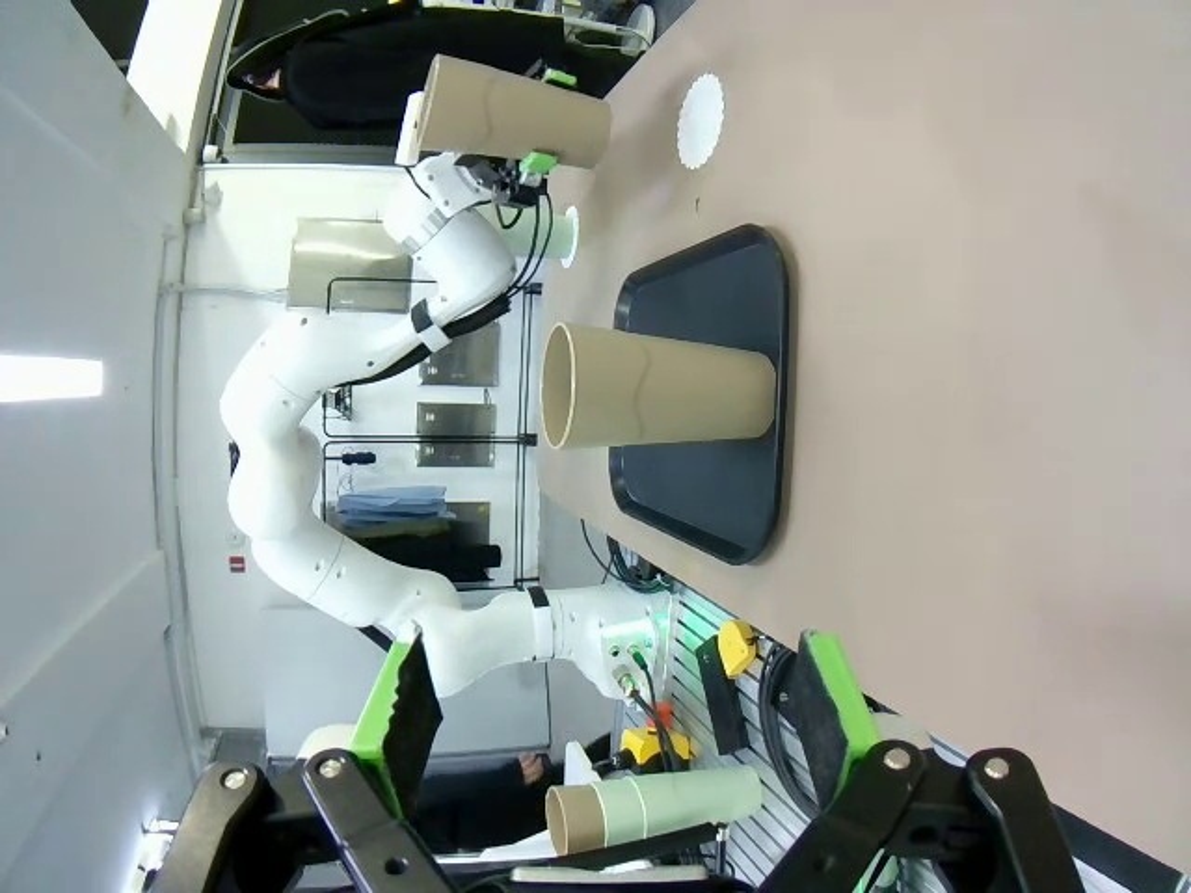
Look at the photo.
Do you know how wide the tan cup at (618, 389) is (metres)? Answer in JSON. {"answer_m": 0.069}
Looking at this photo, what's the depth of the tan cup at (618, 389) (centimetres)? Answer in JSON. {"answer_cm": 42.7}
